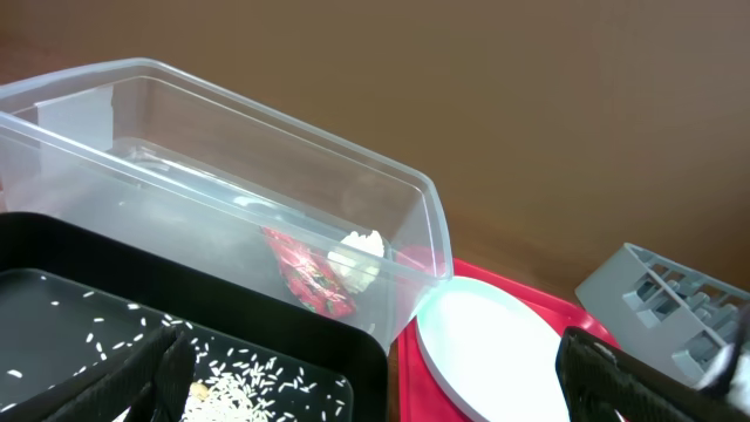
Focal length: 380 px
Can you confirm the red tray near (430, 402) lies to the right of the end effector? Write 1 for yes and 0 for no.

1

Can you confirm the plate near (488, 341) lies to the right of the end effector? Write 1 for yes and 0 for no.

1

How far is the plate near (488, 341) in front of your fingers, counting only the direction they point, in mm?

About 215mm.

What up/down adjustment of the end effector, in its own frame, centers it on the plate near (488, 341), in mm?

It's 213mm down.

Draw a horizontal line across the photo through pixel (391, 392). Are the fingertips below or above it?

In the photo, the fingertips are above pixel (391, 392).

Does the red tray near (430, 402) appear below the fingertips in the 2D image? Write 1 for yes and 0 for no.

1.

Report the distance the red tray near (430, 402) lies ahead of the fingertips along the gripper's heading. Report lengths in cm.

13.2cm along the approach axis.

